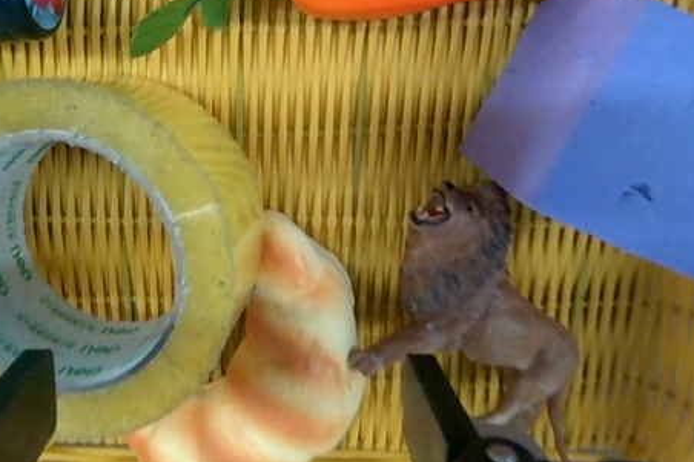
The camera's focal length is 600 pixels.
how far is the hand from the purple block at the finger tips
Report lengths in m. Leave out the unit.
0.121
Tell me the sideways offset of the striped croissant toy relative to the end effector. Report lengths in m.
0.010 right
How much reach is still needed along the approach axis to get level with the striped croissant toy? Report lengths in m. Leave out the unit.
0.048
